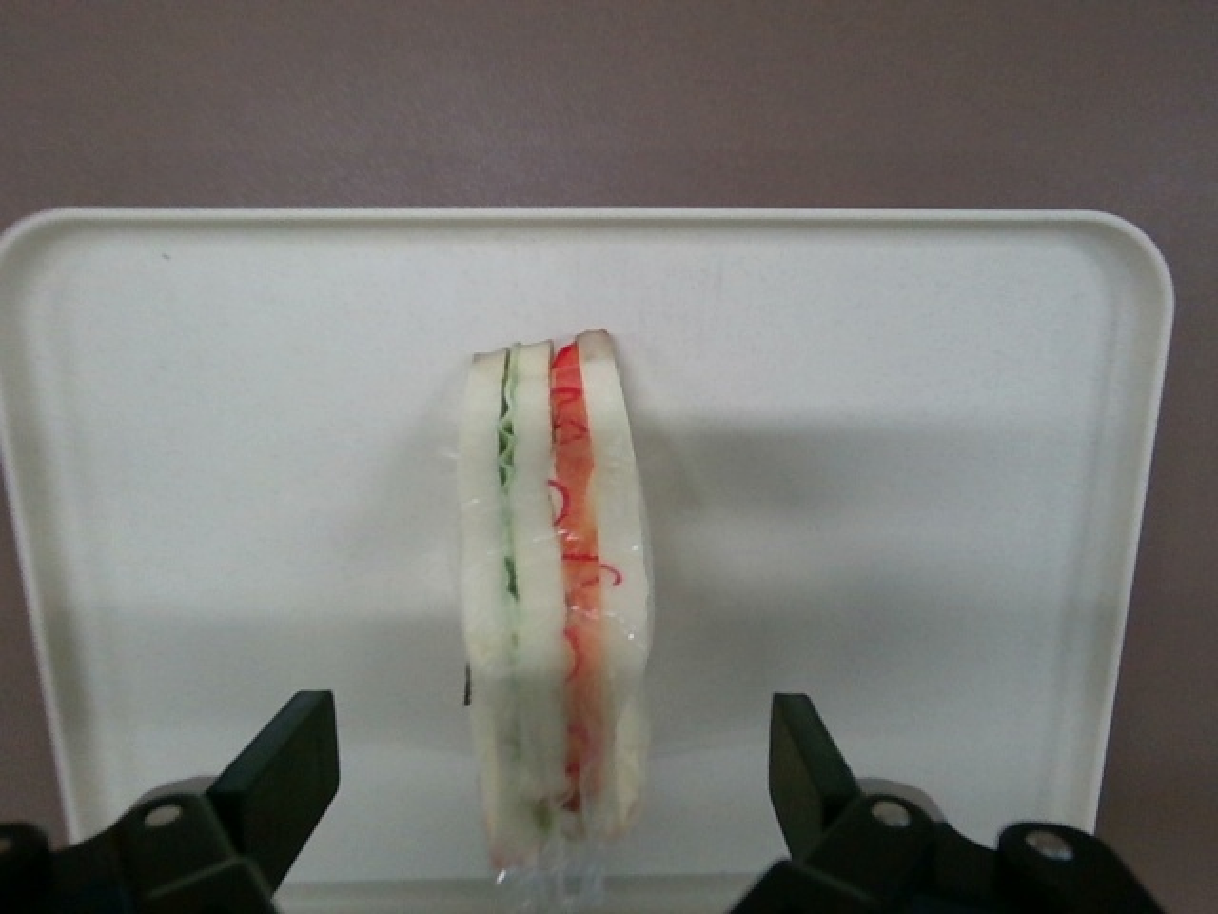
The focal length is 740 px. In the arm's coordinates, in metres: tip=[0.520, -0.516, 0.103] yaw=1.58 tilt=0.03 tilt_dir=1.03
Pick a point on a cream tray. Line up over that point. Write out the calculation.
Cream tray: at (914, 478)
Where the gripper would land: (562, 674)
Gap right in the picture ≈ 0.120 m
Gap up in the picture ≈ 0.029 m
Picture right, in the arm's axes = (cos(yaw), sin(yaw)) = (cos(1.58), sin(1.58)) = (-0.009, 1.000)
Picture up, in the arm's axes = (-sin(yaw), cos(yaw)) = (-1.000, -0.009)
Move = gap right × picture right + gap up × picture up = 0.120 × (-0.009, 1.000) + 0.029 × (-1.000, -0.009) = (-0.030, 0.120) m
Target = tip + move = (0.520, -0.516) + (-0.030, 0.120) = (0.490, -0.396) m
Length of the move = √((-0.030)² + 0.120²) = 0.124 m
Lined up already (within 0.02 m)? 0.124 ≥ 0.02, so no
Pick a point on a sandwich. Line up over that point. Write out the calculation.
Sandwich: at (558, 593)
Where the gripper would land: (562, 674)
Gap right in the picture ≈ -0.001 m
Gap up in the picture ≈ 0.017 m
Picture right, in the arm's axes = (cos(yaw), sin(yaw)) = (cos(1.58), sin(1.58)) = (-0.009, 1.000)
Picture up, in the arm's axes = (-sin(yaw), cos(yaw)) = (-1.000, -0.009)
Move = gap right × picture right + gap up × picture up = -0.001 × (-0.009, 1.000) + 0.017 × (-1.000, -0.009) = (-0.017, -0.001) m
Target = tip + move = (0.520, -0.516) + (-0.017, -0.001) = (0.503, -0.517) m
Length of the move = √((-0.017)² + (-0.001)²) = 0.017 m
Lined up already (within 0.02 m)? 0.017 < 0.02, so yes
